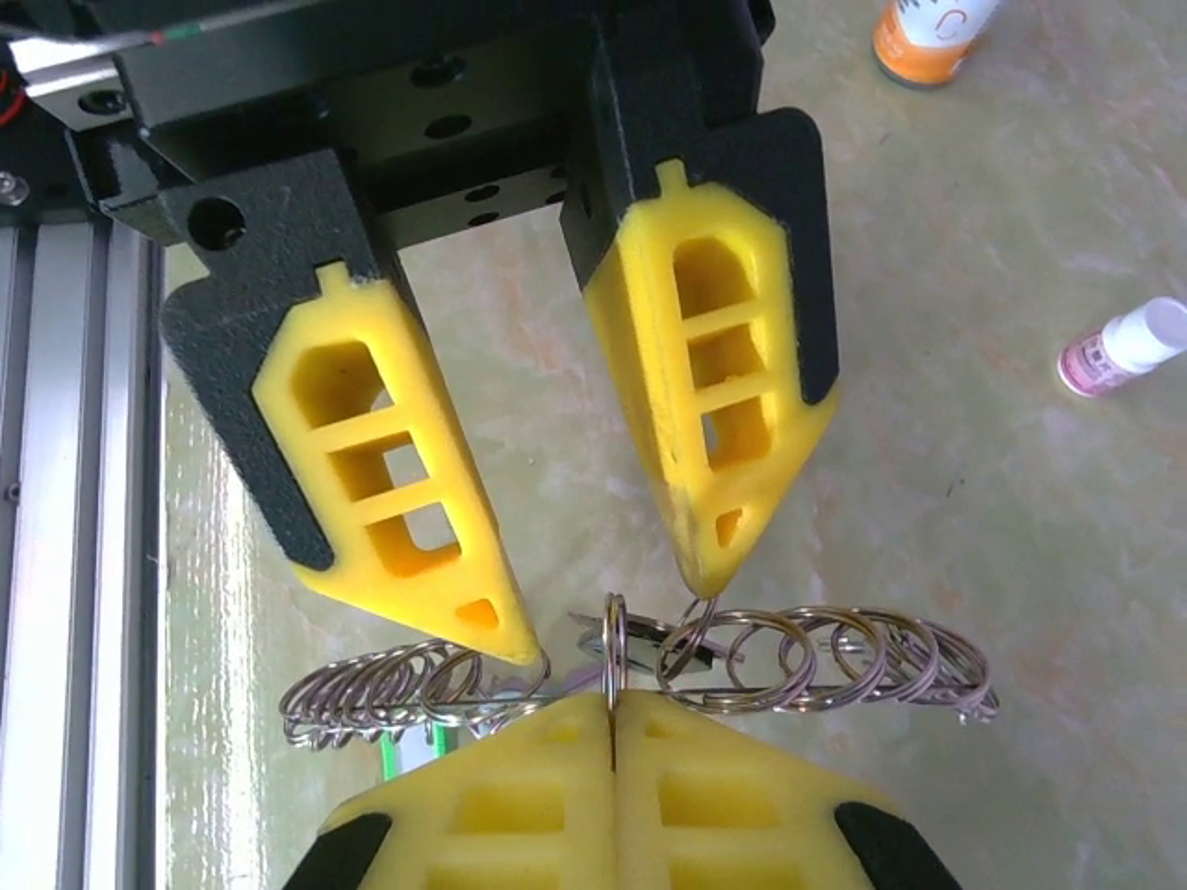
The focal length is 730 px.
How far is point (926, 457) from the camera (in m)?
0.328
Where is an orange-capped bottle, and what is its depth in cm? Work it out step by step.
Position in the image: (924, 38)
Opposite edges: (874, 43), (974, 43)
Size in pixels = 974 − 874 = 100 px
True size ≈ 5.0 cm
Depth = focal length × true size ÷ size in pixels = 730 × 5.0 ÷ 100 = 36.5 cm
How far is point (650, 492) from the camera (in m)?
0.307
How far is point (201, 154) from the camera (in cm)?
8.4
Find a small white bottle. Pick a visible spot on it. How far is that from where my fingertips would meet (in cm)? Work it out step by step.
Where the fingertips would meet: pixel (612, 729), depth ≈ 9.3 cm
Small white bottle: pixel (1143, 338), depth ≈ 30.5 cm
Forward = object depth − fingertip depth = 30.5 − 9.3 = 21.2 cm
Right of the fingertips ≈ 23.1 cm
Down from the fingertips ≈ -8.3 cm
Distance = √(forward² + right² + down²) = √(21.2² + 23.1² + (-8.3)²) = 32.4 cm
